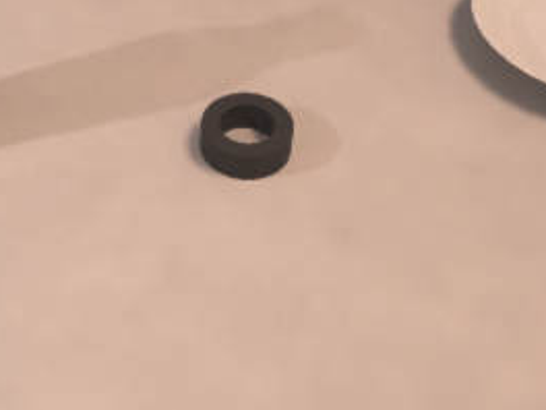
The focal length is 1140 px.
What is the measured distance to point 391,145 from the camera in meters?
0.69

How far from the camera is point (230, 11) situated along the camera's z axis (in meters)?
0.76

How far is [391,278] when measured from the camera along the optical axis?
0.62 m

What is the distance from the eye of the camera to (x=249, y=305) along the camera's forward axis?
599 mm
